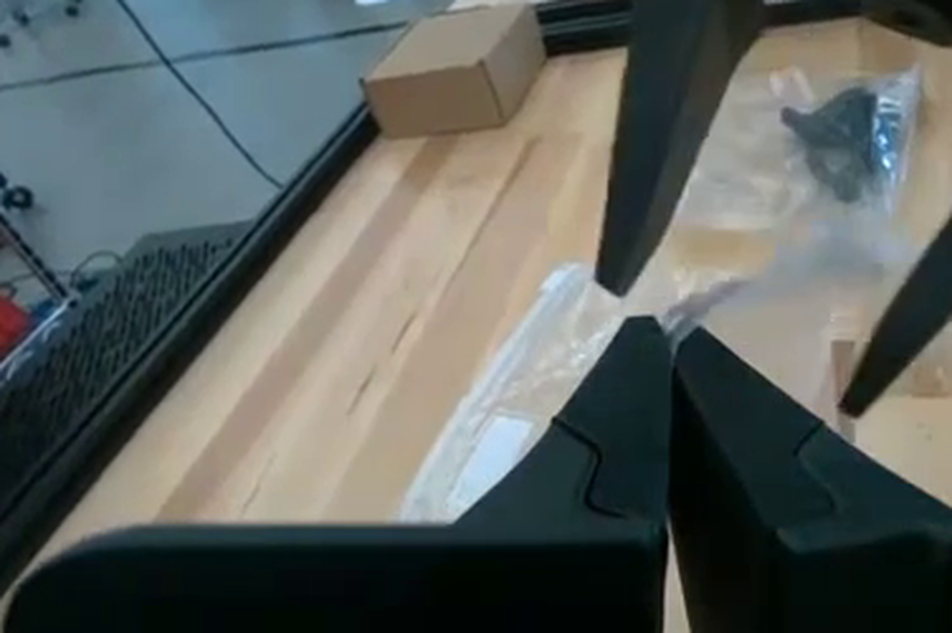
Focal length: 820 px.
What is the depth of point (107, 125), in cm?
303.8
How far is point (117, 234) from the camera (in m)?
2.285
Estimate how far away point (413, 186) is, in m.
0.561
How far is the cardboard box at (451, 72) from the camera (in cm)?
62.6
